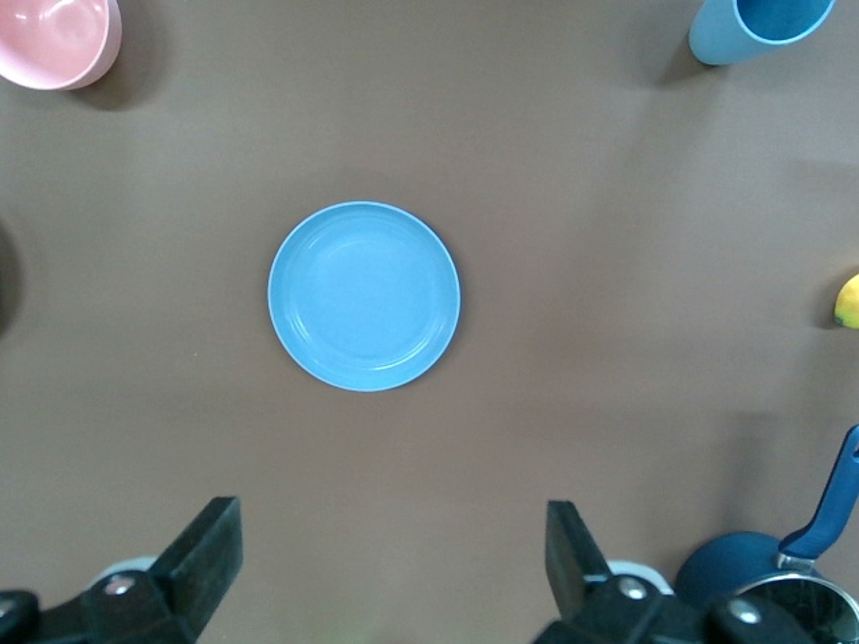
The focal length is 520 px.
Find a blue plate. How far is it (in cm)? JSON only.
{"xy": [364, 295], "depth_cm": 55.7}
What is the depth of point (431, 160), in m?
0.533
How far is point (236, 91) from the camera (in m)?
0.525
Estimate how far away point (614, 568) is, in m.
0.616
